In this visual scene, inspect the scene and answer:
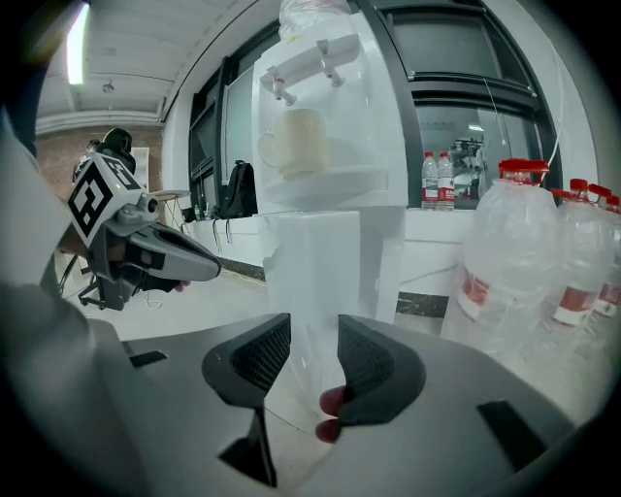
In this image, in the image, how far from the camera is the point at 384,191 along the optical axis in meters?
0.191

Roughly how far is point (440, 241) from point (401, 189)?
1.138 ft

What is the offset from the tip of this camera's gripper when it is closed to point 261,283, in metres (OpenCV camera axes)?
(-0.288, 0.182, 0.692)

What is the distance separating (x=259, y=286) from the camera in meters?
0.769

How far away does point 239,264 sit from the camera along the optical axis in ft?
3.042

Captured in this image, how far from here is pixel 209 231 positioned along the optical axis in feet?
3.523

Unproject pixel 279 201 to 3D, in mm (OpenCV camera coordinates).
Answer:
(-64, -81, 275)

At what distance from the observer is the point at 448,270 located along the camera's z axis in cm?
37.6

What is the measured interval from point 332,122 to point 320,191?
14.0cm

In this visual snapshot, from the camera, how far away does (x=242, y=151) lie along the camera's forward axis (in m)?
1.182

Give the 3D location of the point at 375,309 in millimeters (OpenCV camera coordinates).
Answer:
(131, 138, 278)

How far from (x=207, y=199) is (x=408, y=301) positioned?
2398 millimetres

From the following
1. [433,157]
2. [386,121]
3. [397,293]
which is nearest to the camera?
[386,121]

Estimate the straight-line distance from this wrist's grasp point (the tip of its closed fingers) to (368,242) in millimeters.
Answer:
174

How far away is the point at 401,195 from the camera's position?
18.3cm

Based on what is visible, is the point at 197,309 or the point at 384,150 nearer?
the point at 384,150

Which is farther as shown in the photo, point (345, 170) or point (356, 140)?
point (356, 140)

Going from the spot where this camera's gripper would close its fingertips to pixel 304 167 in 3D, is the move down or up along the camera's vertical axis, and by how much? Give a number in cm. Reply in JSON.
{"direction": "up", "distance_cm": 15.8}

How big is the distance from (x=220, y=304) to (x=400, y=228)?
0.774 metres

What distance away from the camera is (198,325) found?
0.459 meters

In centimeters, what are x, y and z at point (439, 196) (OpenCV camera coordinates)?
(46.7, -17.2, 43.3)

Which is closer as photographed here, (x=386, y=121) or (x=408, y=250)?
(x=386, y=121)

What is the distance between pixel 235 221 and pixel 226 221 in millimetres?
99

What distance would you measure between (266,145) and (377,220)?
8.73 inches

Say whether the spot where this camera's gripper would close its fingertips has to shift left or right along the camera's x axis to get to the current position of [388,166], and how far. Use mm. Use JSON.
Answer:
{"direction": "right", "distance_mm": 114}

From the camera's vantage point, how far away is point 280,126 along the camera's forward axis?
0.184m

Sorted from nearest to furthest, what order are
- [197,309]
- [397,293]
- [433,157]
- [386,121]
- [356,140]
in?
[386,121]
[356,140]
[397,293]
[433,157]
[197,309]
